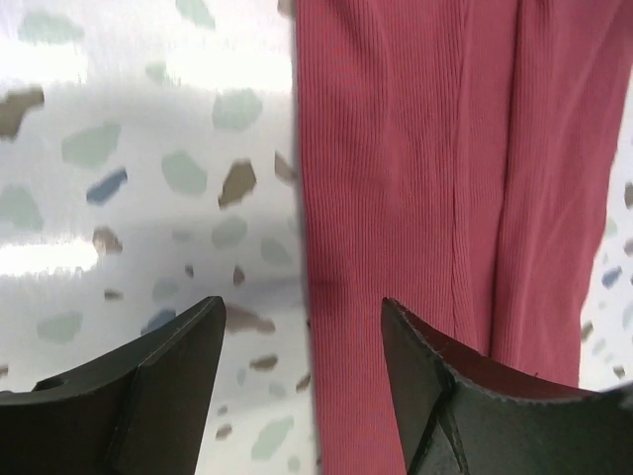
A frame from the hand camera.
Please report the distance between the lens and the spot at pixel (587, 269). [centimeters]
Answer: 24.6cm
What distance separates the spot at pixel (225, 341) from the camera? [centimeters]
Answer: 16.9cm
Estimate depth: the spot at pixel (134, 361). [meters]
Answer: 0.084m
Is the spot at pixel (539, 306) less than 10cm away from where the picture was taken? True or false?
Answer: false
